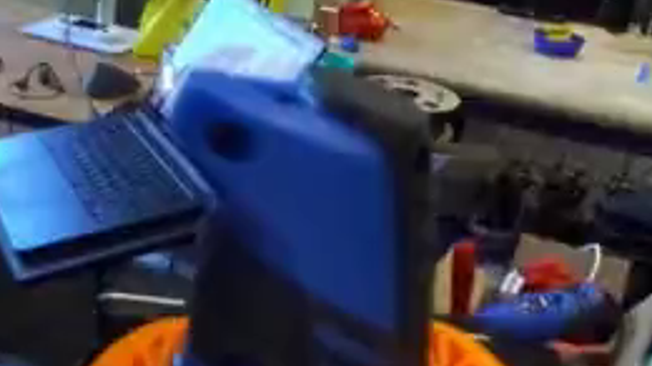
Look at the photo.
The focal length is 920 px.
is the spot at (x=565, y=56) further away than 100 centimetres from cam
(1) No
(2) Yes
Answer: (2) Yes
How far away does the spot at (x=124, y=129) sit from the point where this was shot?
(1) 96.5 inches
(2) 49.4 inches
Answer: (2) 49.4 inches
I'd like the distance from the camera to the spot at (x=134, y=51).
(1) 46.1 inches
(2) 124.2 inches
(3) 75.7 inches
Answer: (3) 75.7 inches
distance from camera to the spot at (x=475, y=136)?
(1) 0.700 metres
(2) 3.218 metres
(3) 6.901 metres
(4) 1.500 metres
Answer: (2) 3.218 metres
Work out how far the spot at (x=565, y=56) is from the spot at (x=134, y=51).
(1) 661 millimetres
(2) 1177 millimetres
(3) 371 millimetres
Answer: (2) 1177 millimetres
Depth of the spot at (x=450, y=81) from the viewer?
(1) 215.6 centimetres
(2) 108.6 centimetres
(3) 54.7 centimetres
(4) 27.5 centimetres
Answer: (1) 215.6 centimetres
